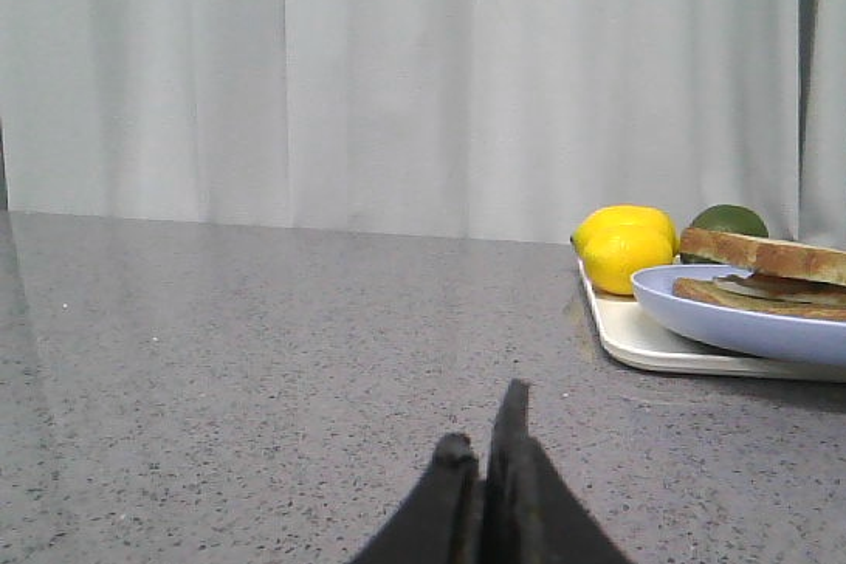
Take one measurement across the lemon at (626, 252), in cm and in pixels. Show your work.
True size ~ 6.5 cm
Endpoints: (592, 281), (656, 229)
Size in the image = sqrt((656 - 592)**2 + (281 - 229)**2) = 82 px
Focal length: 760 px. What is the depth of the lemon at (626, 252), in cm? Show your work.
Depth = focal length * true size / size in the image = 760 * 6.5 / 82 = 60.2 cm
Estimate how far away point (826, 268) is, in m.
0.450
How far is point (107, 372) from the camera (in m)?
0.418
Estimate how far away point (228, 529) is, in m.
0.287
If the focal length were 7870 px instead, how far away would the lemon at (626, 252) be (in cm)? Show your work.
Depth = focal length * true size / size in the image = 7870 * 6.5 / 82 = 623.8 cm
